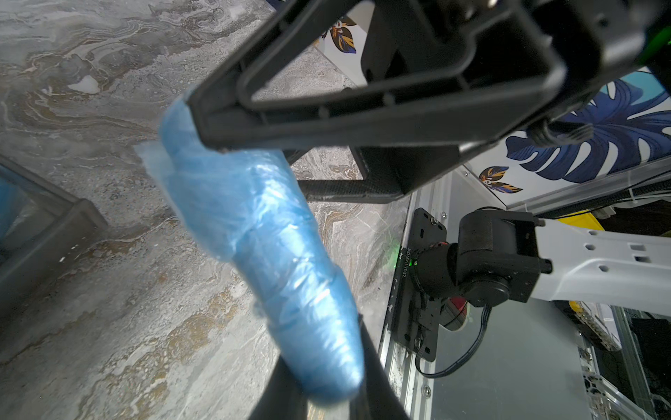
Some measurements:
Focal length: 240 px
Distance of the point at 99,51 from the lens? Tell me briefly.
23.0 centimetres or so.

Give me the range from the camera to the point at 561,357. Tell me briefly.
49.3 centimetres from the camera.

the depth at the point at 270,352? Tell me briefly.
That's 23.3 centimetres.

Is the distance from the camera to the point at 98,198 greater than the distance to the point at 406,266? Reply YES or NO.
NO

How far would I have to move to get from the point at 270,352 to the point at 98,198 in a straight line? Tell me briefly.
About 20.1 centimetres.

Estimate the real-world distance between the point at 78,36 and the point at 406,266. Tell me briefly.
The distance is about 45.5 centimetres.

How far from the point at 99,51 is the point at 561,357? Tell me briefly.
approx 85.7 centimetres

